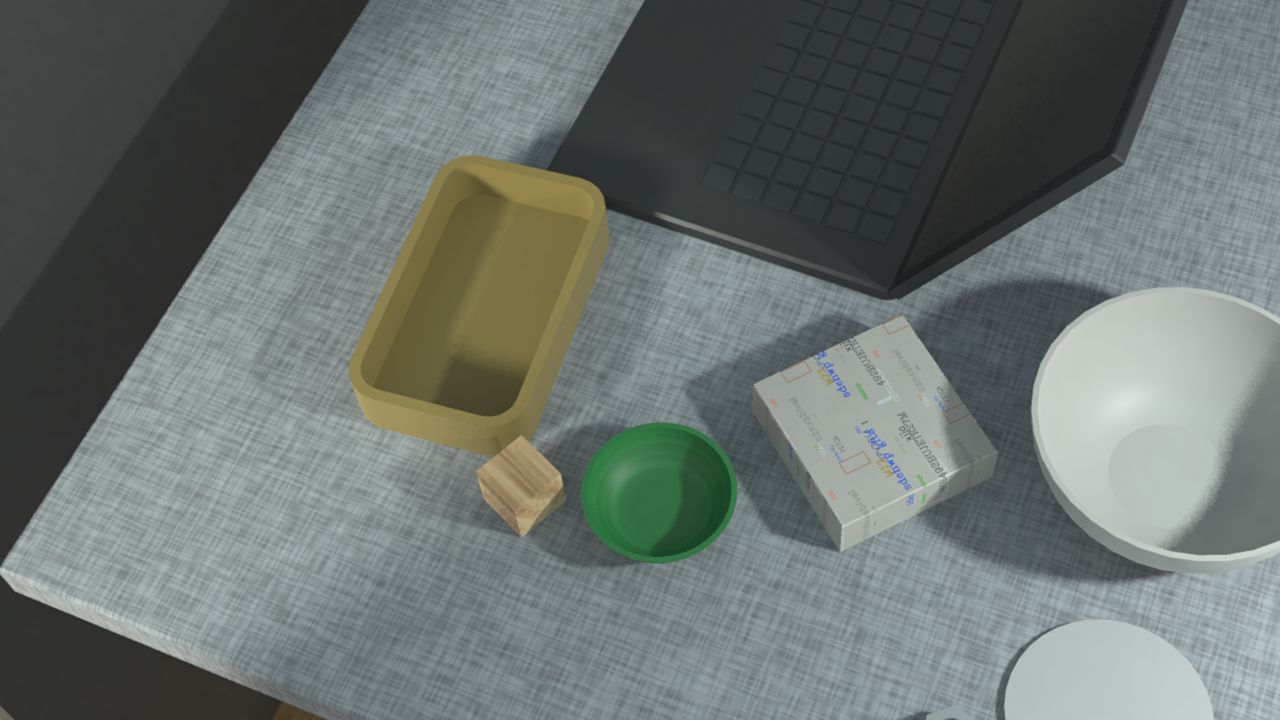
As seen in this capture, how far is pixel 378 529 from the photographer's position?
0.966m

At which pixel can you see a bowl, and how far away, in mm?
(659, 492), 962 mm

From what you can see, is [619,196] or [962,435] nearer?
[962,435]

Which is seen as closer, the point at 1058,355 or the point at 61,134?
the point at 1058,355

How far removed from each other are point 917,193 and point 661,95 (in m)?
0.164

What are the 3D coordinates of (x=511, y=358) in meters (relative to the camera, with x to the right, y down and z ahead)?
(-0.071, -0.001, 1.012)

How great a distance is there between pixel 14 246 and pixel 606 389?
379mm

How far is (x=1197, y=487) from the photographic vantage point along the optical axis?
3.098ft

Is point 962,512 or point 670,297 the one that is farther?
point 670,297

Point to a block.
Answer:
(521, 485)

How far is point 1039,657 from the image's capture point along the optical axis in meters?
0.902

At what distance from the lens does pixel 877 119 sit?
1068 millimetres

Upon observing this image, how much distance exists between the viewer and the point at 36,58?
1.064m

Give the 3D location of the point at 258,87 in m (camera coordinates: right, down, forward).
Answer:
(-0.272, -0.194, 1.314)

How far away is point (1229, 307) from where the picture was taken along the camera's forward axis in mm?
933

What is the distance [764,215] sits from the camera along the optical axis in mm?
1040

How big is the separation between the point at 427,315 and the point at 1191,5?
498 mm

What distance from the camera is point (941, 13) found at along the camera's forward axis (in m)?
1.108

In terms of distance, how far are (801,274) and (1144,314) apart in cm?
19.1
